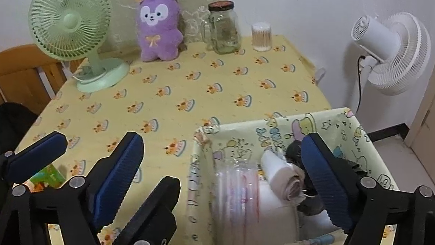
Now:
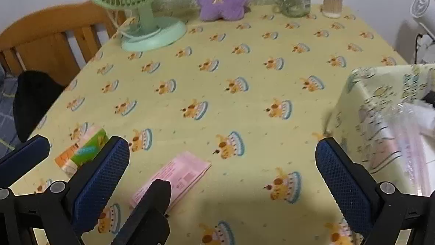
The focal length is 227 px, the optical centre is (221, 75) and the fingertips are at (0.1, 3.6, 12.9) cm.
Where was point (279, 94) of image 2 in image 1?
[180, 134]
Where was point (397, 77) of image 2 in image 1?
[248, 131]
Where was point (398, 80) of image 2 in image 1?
[251, 133]
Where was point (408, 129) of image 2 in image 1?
[249, 182]
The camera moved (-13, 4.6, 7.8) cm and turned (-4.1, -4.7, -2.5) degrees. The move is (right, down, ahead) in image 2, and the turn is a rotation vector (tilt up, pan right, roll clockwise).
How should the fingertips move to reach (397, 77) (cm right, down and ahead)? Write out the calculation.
In image 1: (248, 131)
Lens distortion: too large to triangulate
Depth by eye ~ 18.0 cm
Right of the camera ~ 17.9 cm
Down from the camera ~ 0.2 cm
From the fingertips = (right, down, depth) - fingertips = (17.9, 0.2, 18.0) - (0.1, 3.6, 12.9) = (17.8, -3.4, 5.1) cm
Is that point where the fingertips would close? no
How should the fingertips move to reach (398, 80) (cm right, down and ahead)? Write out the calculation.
In image 1: (251, 133)
Lens distortion: too large to triangulate
Depth by eye ~ 18.1 cm
Right of the camera ~ 18.2 cm
Down from the camera ~ 0.5 cm
From the fingertips = (right, down, depth) - fingertips = (18.2, 0.5, 18.1) - (0.1, 3.6, 12.9) = (18.1, -3.1, 5.2) cm
Is that point where the fingertips would close? no
